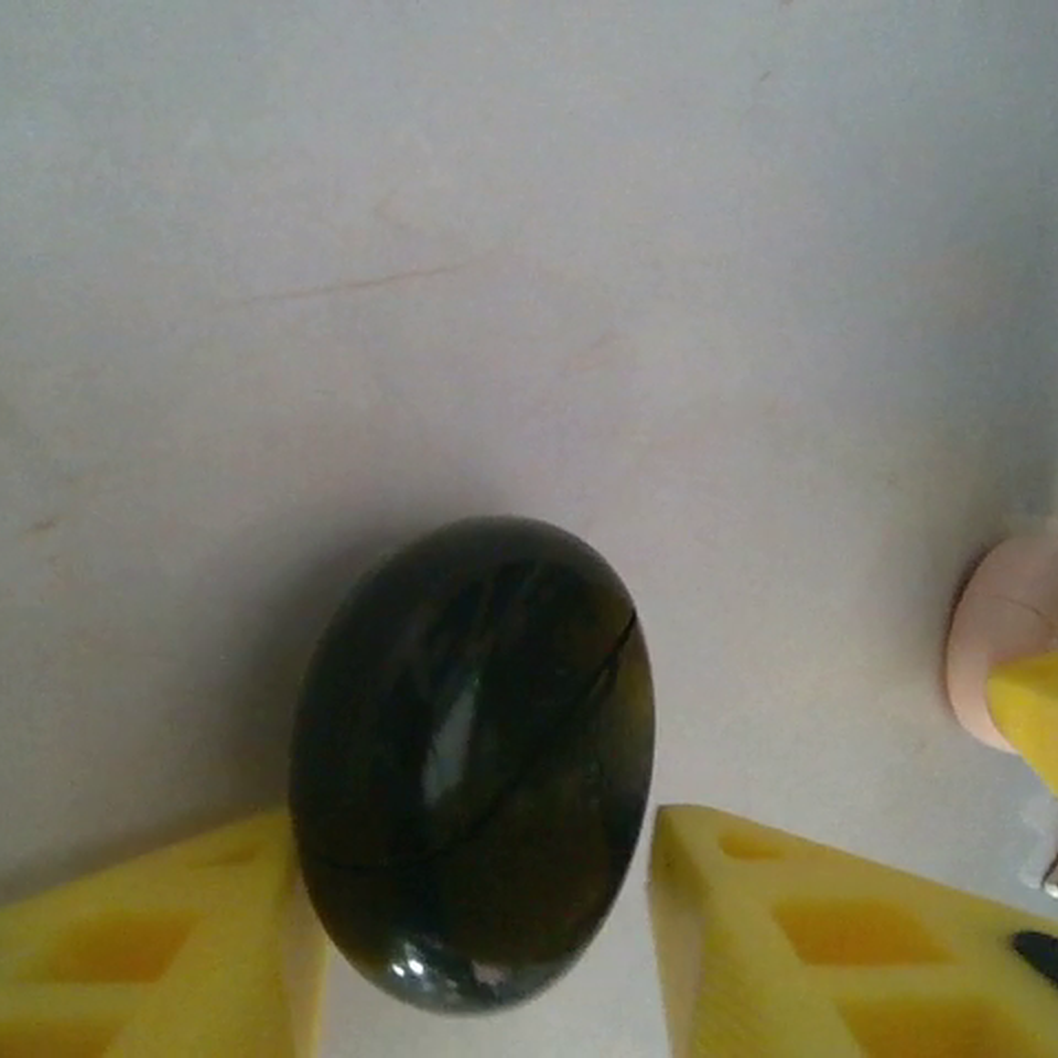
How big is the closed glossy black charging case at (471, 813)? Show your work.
Physical span ≈ 4.5 cm
Opposite edges: (471, 521), (471, 1012)
Apparent span = 1012 − 521 = 491 px
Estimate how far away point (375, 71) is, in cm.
8.9
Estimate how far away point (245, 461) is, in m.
0.086
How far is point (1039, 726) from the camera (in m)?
0.162
